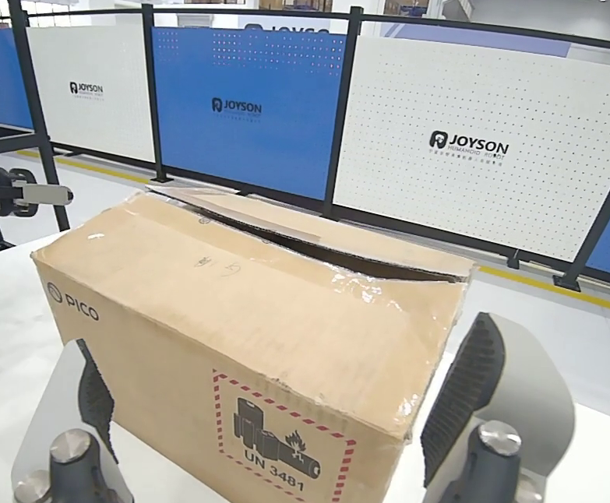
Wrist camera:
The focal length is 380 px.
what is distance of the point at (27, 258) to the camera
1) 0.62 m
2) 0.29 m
1
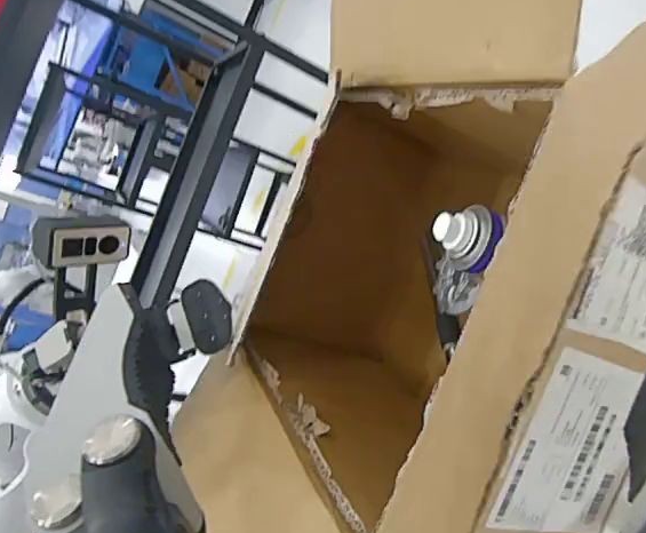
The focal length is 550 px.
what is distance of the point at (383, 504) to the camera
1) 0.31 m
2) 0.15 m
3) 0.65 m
1
